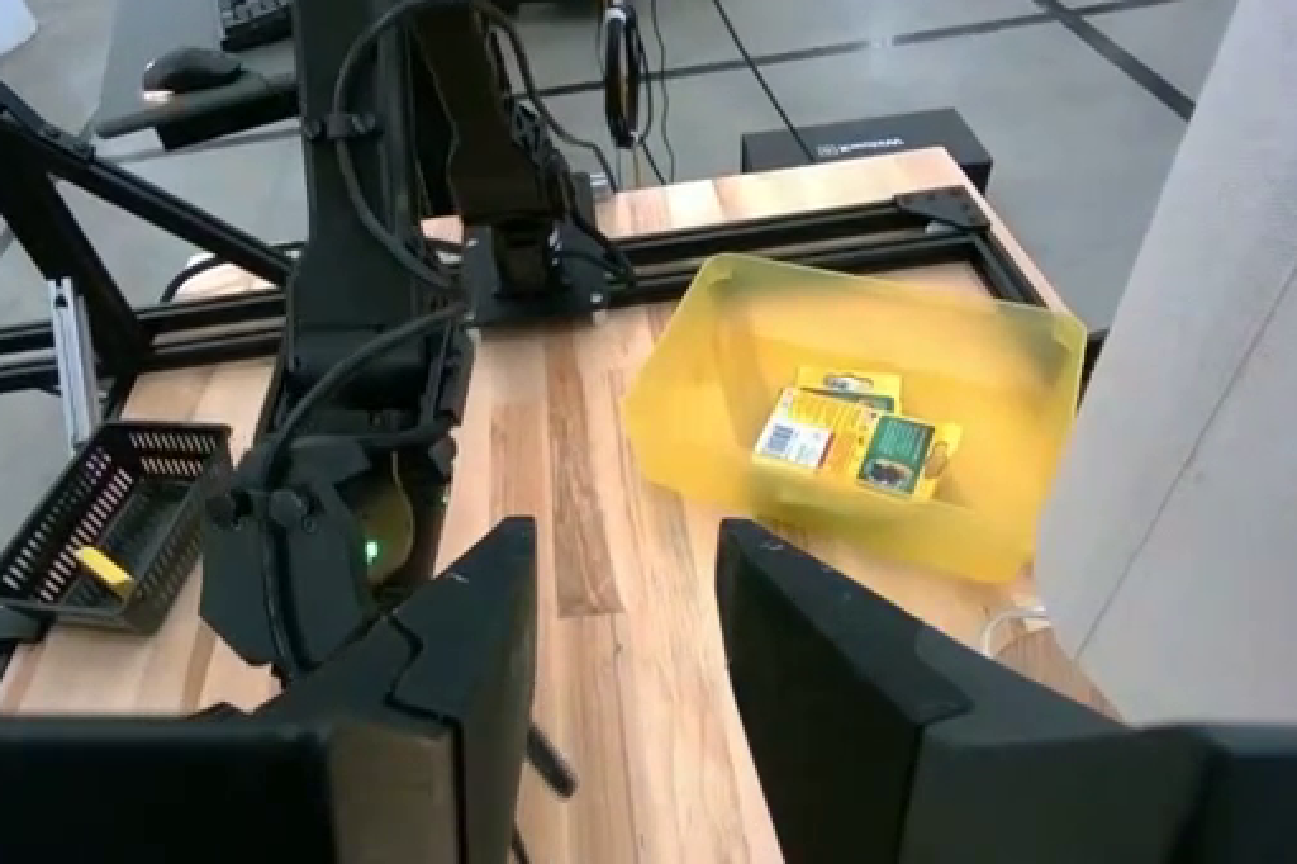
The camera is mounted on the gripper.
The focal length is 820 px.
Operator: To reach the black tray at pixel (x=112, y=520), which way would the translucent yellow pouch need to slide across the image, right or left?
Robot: Left
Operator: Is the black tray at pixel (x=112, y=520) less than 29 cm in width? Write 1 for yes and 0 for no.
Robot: 1
